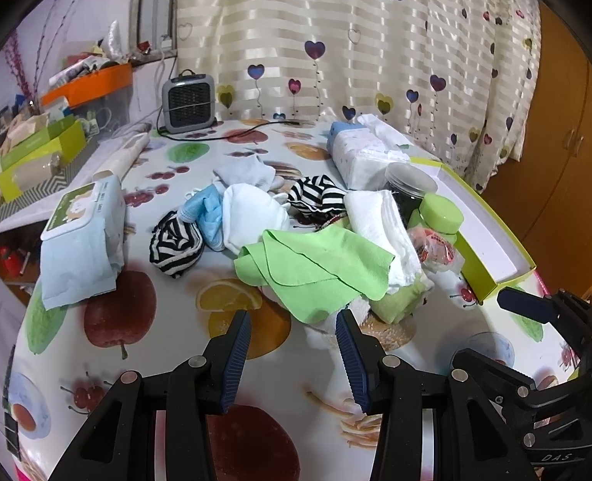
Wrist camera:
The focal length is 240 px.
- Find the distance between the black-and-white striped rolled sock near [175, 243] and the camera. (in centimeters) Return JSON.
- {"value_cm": 19.5}
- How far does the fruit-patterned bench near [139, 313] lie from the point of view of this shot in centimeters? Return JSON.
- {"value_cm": 16.4}
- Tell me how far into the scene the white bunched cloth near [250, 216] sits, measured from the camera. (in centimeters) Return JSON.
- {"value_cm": 19.4}
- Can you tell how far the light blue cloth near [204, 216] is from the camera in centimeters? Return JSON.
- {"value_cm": 19.8}
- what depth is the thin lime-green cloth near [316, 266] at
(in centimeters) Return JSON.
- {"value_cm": 15.4}
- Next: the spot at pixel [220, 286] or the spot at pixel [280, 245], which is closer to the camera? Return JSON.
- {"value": "spot at pixel [280, 245]"}
